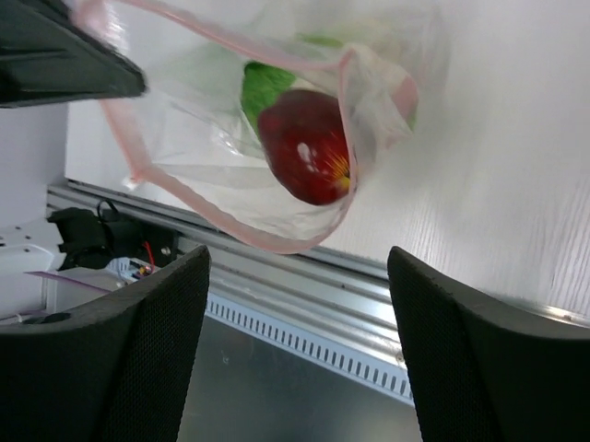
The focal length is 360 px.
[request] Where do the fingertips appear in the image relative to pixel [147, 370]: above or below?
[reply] Above.
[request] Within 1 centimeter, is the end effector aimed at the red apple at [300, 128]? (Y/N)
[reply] N.
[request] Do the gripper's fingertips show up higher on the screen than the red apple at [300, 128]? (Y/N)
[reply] N.
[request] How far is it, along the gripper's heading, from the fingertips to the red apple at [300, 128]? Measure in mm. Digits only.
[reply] 121
